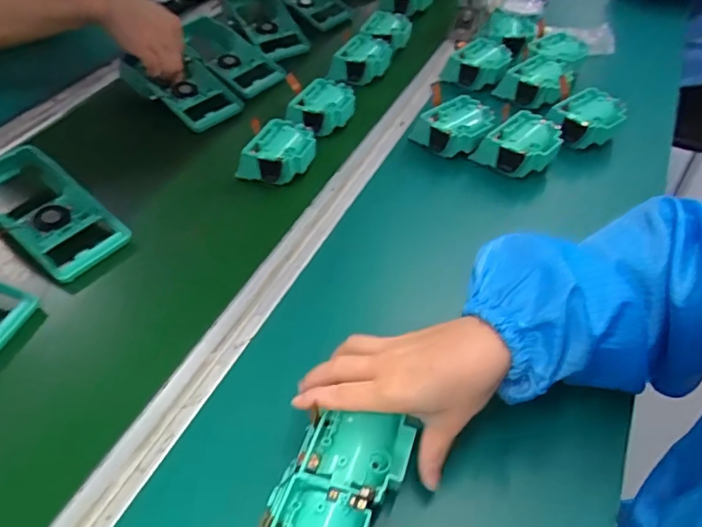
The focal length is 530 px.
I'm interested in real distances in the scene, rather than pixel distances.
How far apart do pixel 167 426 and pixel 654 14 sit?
3.439ft

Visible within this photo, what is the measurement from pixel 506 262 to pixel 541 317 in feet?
0.194

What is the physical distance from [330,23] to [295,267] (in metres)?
0.555

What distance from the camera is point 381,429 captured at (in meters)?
0.362

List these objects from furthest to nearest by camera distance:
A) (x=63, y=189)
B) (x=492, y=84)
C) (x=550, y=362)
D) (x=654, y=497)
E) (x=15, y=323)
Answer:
1. (x=492, y=84)
2. (x=63, y=189)
3. (x=15, y=323)
4. (x=654, y=497)
5. (x=550, y=362)

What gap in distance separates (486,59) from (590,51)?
16.4 centimetres

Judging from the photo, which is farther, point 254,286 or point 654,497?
point 254,286

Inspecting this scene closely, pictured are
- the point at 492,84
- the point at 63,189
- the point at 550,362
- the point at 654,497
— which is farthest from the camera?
the point at 492,84

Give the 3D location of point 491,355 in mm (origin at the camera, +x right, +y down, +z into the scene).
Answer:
(86, 56, 329)

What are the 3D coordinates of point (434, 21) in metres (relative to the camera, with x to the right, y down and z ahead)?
(0.135, -0.391, 0.862)

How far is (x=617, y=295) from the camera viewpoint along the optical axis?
335 millimetres

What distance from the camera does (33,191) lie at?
0.659 m

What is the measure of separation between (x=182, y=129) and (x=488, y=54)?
16.44 inches

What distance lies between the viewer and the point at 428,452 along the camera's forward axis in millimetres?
344

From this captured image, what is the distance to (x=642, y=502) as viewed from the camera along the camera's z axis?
0.371 metres

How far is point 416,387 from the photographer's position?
33.0cm

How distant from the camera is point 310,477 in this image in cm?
33.6

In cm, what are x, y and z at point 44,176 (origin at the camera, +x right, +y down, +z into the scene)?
(-34.6, -9.8, 60.2)

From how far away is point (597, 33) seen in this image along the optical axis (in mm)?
814

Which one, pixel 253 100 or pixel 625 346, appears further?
pixel 253 100

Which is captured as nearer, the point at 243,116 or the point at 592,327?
the point at 592,327

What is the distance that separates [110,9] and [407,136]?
1.321 ft

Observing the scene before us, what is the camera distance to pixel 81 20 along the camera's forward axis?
0.704m
